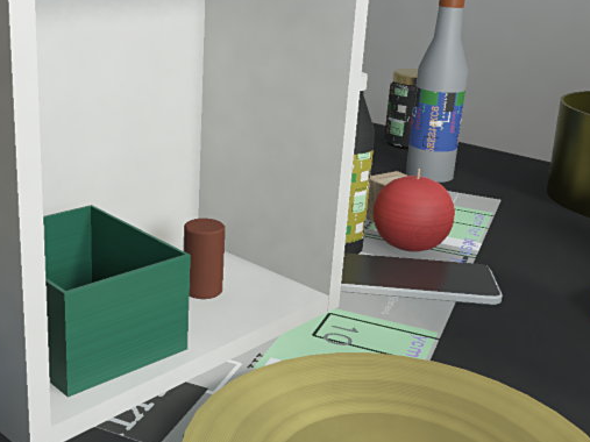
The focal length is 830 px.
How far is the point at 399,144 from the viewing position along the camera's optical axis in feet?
3.928

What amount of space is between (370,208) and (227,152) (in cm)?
23.0

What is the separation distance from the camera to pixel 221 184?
0.756m

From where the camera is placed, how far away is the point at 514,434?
54.7cm

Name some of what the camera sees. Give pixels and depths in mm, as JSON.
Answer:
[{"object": "bottle", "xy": [440, 95], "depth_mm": 1028}, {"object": "bin", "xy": [112, 308], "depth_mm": 537}]

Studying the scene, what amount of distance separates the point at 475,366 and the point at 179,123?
322 millimetres

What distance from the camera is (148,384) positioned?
0.559 m

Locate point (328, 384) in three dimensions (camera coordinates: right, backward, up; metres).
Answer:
(0.023, -0.581, -0.113)

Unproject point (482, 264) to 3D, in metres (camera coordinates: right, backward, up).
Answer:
(0.176, -0.808, -0.041)

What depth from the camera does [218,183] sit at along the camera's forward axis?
0.759 metres

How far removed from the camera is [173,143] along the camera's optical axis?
2.413 feet

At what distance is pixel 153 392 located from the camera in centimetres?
56.5

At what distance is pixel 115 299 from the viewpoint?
1.761 ft

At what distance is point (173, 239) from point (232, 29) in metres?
0.202
